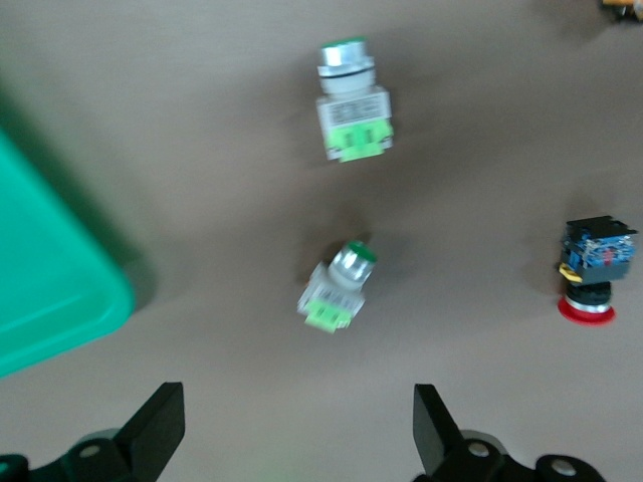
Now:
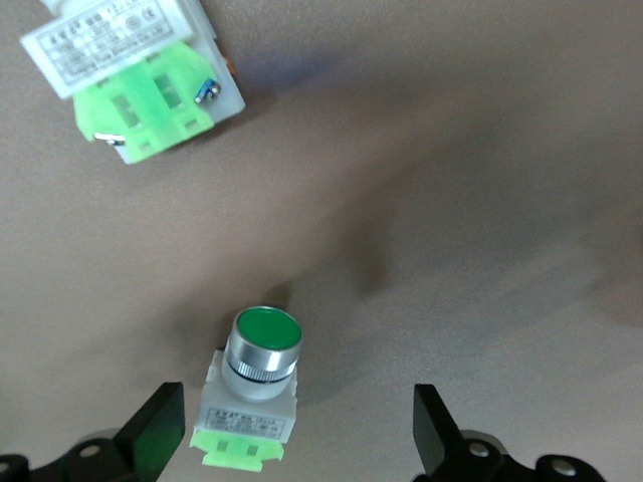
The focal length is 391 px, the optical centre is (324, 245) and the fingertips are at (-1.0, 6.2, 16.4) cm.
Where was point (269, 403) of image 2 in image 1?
[351, 292]
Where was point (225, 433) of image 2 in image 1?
[324, 305]
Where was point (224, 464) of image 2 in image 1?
[315, 325]
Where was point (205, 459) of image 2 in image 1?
[306, 320]
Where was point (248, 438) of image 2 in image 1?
[334, 310]
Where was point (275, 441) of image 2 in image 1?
[348, 315]
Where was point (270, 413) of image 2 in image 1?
[351, 297]
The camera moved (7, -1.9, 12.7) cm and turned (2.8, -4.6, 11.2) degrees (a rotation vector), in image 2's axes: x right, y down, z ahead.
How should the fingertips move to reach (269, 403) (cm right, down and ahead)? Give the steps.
Match in image 1: (351, 292)
Lens distortion: small
Without the rotation = (351, 292) rotated by (-2.8, 4.6, -11.2) degrees = (394, 303)
Parallax in x = 394 - 269 = 125 px
Pixels from centre = 394 - 324 = 70 px
Depth = (focal length * move right - pixels from centre * move ahead) / parallax = (391 * 7 - 70 * 12.7) / 125 = (2737 - 889) / 125 = 1848 / 125 = 14.8 cm
Right of the camera = (x - centre x) * depth / focal length = (269 - 324) * 14.8 / 391 = -2.1 cm
Down from the camera = (y - centre y) * depth / focal length = (403 - 245) * 14.8 / 391 = 6.0 cm
From the fingertips = (right, down, depth) - fingertips = (-2.1, 6.0, 14.8) - (-1.0, 6.2, 16.4) = (-1.1, -0.2, -1.6) cm
Between the fingers? yes
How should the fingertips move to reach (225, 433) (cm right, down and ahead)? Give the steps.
Match in image 1: (324, 305)
Lens distortion: small
Without the rotation = (324, 305) rotated by (-2.8, 4.6, -11.2) degrees = (369, 321)
Parallax in x = 369 - 225 = 144 px
Pixels from centre = 369 - 324 = 45 px
Depth = (focal length * move right - pixels from centre * move ahead) / parallax = (391 * 7 - 45 * 12.7) / 144 = (2737 - 571.5) / 144 = 2165.5 / 144 = 15.0 cm
Right of the camera = (x - centre x) * depth / focal length = (225 - 324) * 15.0 / 391 = -3.8 cm
Down from the camera = (y - centre y) * depth / focal length = (433 - 245) * 15.0 / 391 = 7.2 cm
From the fingertips = (right, down, depth) - fingertips = (-3.8, 7.2, 15.0) - (-1.0, 6.2, 16.4) = (-2.8, 1.0, -1.4) cm
Between the fingers? maybe
